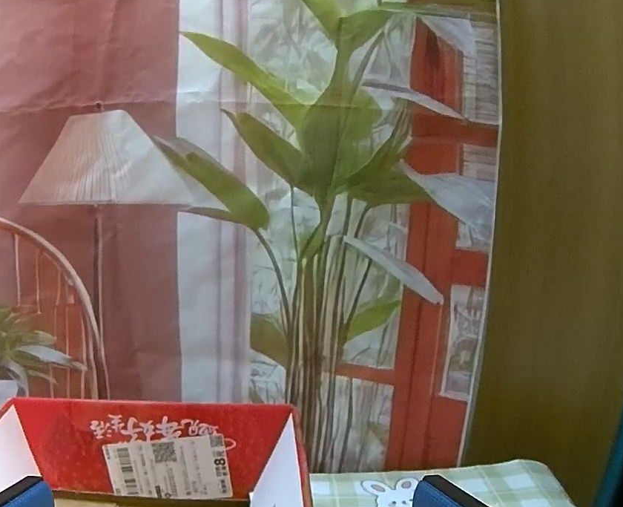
**Question:** Point (425, 384): more than 50 cm from the lens or not? (Y/N)
**Answer:** Y

**Question:** Distance of point (389, 118) from the lens? Reply in plain English.
**Answer:** The depth is 64.0 cm.

**Question:** How far from the camera would you say point (500, 372) is? Reply in plain English.
**Answer:** About 69.5 cm.

**Question:** Can you tell how far point (313, 423) is from the camera? Reply in plain English.
**Answer:** About 70.4 cm.

